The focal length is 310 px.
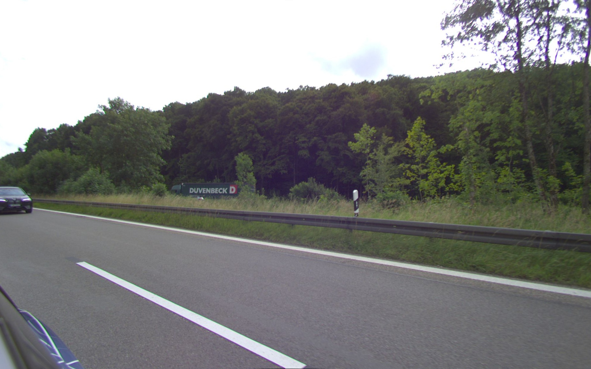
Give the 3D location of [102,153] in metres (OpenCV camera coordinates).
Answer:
(-22.29, -3.48, 36.22)

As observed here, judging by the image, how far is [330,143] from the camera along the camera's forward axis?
70506 mm

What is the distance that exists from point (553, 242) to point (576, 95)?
20.3 meters

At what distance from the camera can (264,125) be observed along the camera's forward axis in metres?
78.9

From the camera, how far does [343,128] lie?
7376 cm

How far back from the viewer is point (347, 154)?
2725 inches

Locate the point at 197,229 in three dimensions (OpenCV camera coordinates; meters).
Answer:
(-3.38, 1.61, 11.10)

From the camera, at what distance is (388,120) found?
225ft

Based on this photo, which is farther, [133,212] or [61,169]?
[61,169]

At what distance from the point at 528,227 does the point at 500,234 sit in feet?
4.10

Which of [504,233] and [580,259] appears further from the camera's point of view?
[504,233]

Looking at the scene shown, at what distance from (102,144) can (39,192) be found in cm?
1158

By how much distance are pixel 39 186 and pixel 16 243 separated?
35.1 meters

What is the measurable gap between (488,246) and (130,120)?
36.4 m

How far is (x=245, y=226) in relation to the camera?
1029 cm

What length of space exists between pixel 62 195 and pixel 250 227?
98.8ft

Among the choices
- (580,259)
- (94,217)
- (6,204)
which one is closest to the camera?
(580,259)

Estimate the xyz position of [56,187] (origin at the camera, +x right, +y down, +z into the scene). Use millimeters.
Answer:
(-27491, 423, 35956)

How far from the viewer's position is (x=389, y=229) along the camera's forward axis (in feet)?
22.8

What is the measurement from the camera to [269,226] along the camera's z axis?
377 inches

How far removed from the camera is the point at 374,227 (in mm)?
7185

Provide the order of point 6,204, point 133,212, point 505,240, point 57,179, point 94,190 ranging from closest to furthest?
point 505,240
point 133,212
point 6,204
point 94,190
point 57,179

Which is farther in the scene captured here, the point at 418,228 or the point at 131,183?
the point at 131,183
